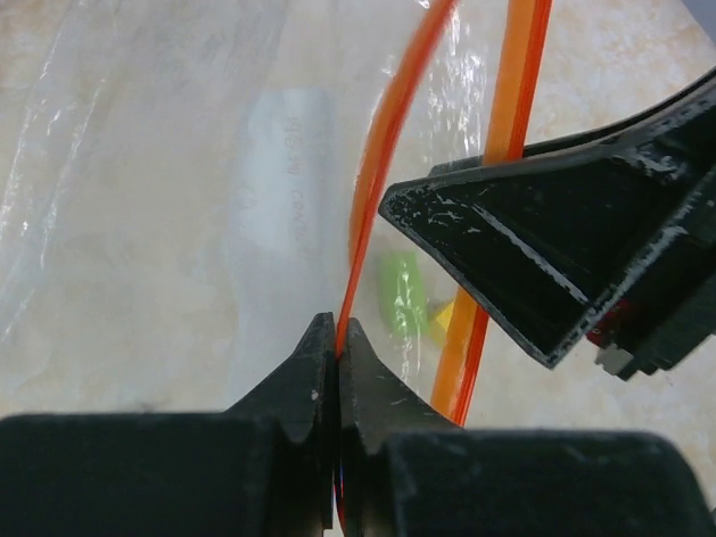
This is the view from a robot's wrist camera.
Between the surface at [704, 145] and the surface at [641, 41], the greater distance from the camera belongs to the surface at [641, 41].
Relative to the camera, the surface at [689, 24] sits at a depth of 19.6 inches.
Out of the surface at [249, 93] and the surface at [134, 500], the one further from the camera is the surface at [249, 93].
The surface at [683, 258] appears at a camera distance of 5.0 inches.
